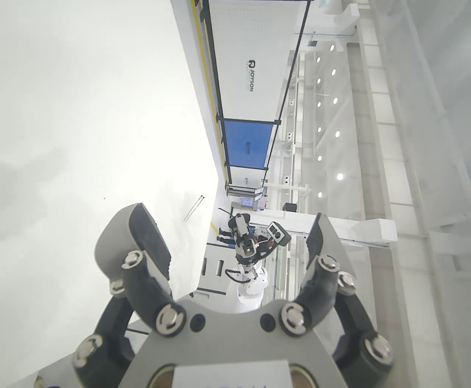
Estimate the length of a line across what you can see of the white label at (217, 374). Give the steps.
Physical span: about 3.2 cm
Endpoints: (174, 374), (289, 374)
Span in the image = 289 - 174 = 115 px
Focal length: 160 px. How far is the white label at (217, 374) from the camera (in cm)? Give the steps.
Depth = focal length * physical span / span in the image = 160 * 3.2 / 115 = 4.5 cm
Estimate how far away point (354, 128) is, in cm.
379.7
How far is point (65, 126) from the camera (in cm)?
16.9
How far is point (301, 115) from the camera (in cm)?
504.5
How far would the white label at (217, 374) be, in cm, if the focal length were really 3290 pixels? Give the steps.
Depth = focal length * physical span / span in the image = 3290 * 3.2 / 115 = 91.5 cm
